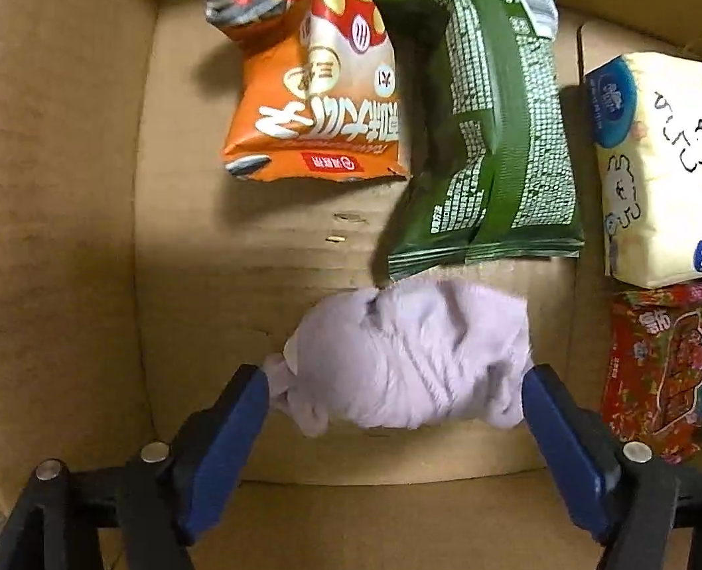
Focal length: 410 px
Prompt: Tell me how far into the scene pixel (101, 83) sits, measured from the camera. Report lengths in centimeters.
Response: 11.2 cm

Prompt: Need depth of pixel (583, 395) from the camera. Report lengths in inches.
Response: 7.2 in

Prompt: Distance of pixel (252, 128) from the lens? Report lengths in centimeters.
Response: 11.6 cm

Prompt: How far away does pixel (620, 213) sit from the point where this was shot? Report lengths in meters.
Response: 0.140 m

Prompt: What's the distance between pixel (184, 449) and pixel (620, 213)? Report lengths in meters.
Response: 0.171 m

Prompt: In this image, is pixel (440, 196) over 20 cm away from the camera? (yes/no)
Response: no

